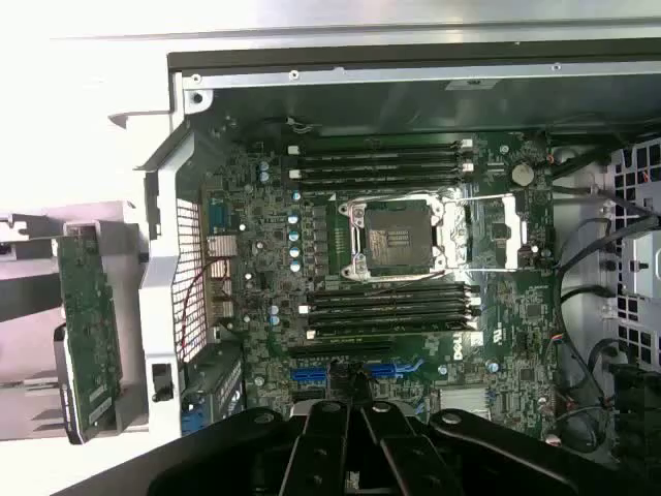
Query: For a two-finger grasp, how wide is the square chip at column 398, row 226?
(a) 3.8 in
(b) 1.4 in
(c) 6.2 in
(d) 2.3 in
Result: d
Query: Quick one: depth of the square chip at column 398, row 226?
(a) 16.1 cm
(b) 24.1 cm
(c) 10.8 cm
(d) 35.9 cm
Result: d
